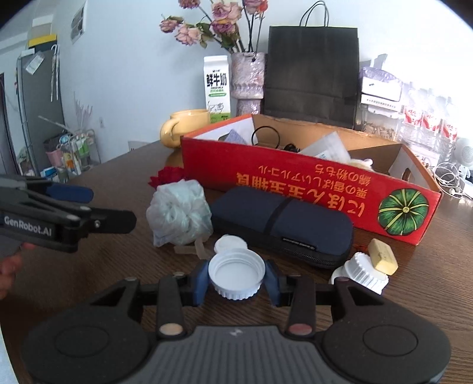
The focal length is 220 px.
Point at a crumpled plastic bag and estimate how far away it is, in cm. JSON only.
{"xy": [179, 216], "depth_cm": 18.4}
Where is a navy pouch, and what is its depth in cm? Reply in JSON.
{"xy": [281, 224], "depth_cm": 18.5}
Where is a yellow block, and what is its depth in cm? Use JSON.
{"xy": [383, 255], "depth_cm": 14.5}
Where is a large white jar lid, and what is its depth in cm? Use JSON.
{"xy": [236, 273], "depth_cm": 13.8}
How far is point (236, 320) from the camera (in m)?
0.141
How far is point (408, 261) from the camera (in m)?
0.175
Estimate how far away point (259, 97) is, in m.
0.574
